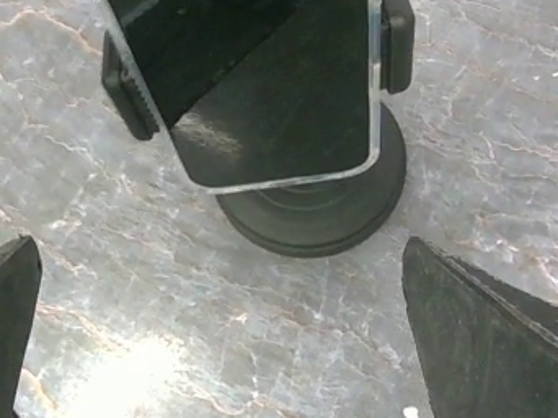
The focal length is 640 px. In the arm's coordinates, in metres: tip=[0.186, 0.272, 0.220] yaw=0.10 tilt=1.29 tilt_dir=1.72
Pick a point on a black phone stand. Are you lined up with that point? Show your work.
Black phone stand: at (320, 219)
Going straight down, the gripper lands at: (292, 362)
Gap right in the picture ≈ 0.019 m
Gap up in the picture ≈ 0.072 m
Picture right, in the arm's axes = (cos(yaw), sin(yaw)) = (cos(0.10), sin(0.10)) = (0.995, 0.100)
Picture up, in the arm's axes = (-sin(yaw), cos(yaw)) = (-0.100, 0.995)
Move = gap right × picture right + gap up × picture up = 0.019 × (0.995, 0.100) + 0.072 × (-0.100, 0.995) = (0.012, 0.074) m
New position = tip + move = (0.186, 0.272) + (0.012, 0.074) = (0.198, 0.346) m
Distance to move = √(0.012² + 0.074²) = 0.075 m
Lined up (within 0.02 m)? 0.075 ≥ 0.02, so no
